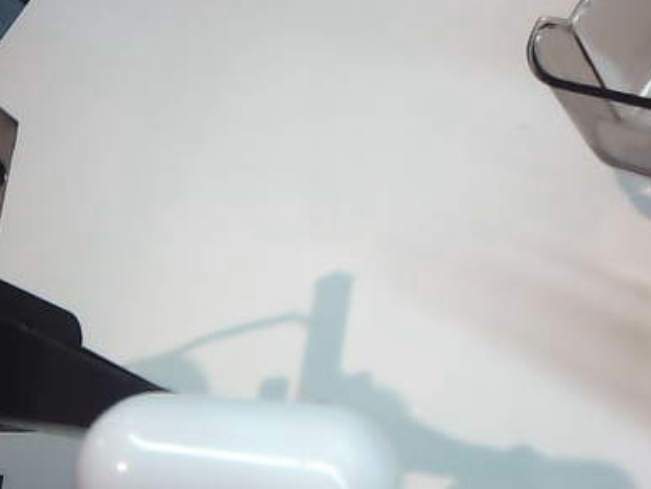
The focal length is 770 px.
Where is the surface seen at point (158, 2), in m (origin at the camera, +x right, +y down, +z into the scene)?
(-0.119, -0.171, 0.559)

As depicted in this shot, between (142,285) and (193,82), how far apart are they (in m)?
0.140

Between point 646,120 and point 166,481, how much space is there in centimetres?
13.4

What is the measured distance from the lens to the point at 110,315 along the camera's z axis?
412mm

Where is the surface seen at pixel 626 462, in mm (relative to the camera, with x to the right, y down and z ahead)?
(89, 65, 225)

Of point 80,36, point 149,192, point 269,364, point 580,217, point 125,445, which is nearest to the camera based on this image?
point 125,445

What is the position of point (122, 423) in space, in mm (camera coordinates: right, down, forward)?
(-28, 24, 103)

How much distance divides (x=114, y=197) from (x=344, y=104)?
16.6 centimetres

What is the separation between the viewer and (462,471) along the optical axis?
0.831 feet

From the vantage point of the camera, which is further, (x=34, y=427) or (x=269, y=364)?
(x=269, y=364)

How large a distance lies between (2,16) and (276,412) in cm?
259.4

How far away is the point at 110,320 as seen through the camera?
0.410 metres

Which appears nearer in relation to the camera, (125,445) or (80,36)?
(125,445)

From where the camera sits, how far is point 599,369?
0.801 ft

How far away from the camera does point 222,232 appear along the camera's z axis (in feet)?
1.282

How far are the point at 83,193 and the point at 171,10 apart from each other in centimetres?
14.5

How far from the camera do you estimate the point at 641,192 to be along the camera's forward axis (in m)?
0.267

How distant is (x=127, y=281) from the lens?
1.370ft

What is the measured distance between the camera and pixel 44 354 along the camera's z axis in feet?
0.463

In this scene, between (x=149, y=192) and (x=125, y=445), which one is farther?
(x=149, y=192)

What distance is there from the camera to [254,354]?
336 mm

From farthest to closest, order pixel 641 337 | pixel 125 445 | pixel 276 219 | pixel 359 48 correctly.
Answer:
pixel 359 48 → pixel 276 219 → pixel 641 337 → pixel 125 445

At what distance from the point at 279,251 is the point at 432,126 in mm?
89
